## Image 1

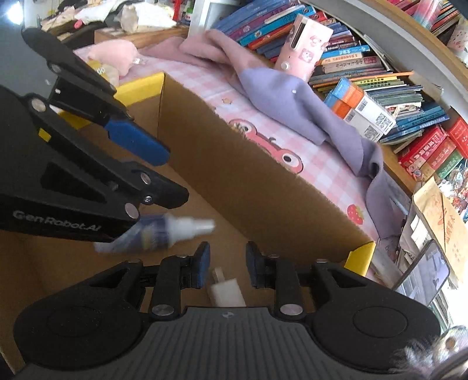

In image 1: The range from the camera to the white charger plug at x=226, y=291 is 18 cm.
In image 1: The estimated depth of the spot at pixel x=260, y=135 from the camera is 36 cm.
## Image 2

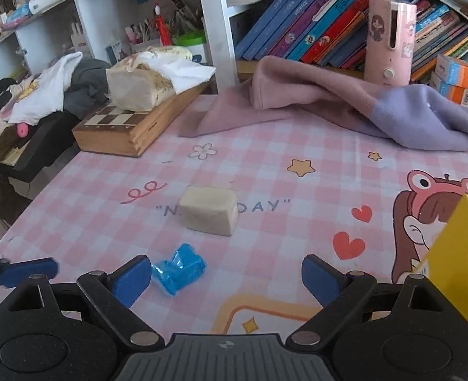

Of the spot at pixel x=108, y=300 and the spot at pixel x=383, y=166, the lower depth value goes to the spot at pixel x=108, y=300.
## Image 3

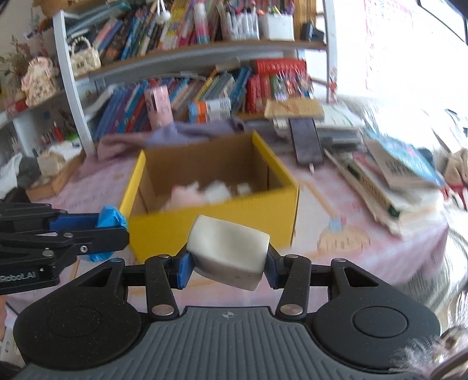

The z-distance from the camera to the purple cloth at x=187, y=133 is 68 cm.
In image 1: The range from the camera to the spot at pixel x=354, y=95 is 36 cm.
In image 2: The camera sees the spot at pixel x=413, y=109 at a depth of 32 cm.
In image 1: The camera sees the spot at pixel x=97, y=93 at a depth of 10 cm.
